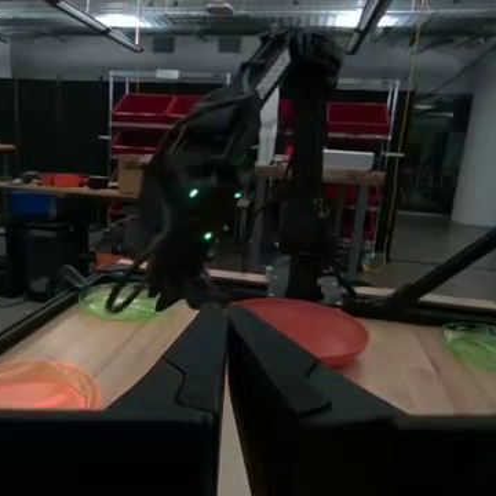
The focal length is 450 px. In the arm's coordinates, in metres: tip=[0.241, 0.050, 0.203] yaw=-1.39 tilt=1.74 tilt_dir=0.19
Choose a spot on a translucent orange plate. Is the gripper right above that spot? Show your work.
Translucent orange plate: at (31, 385)
Where the gripper would land: below the picture
Error right in the picture ~ -0.165 m
Error up in the picture ~ 0.323 m
Picture right, in the arm's axes = (cos(yaw), sin(yaw)) = (cos(-1.39), sin(-1.39)) = (0.180, -0.984)
Picture up, in the arm's axes = (-sin(yaw), cos(yaw)) = (0.984, 0.180)
Move = error right * picture right + error up * picture up = -0.165 * (0.180, -0.984) + 0.323 * (0.984, 0.180) = (0.288, 0.221) m
Target = tip + move = (0.241, 0.050) + (0.288, 0.221) = (0.529, 0.271) m
Distance to move = sqrt(0.288**2 + 0.221**2) = 0.363 m
Lined up (within 0.02 m)? 0.363 >= 0.02, so no
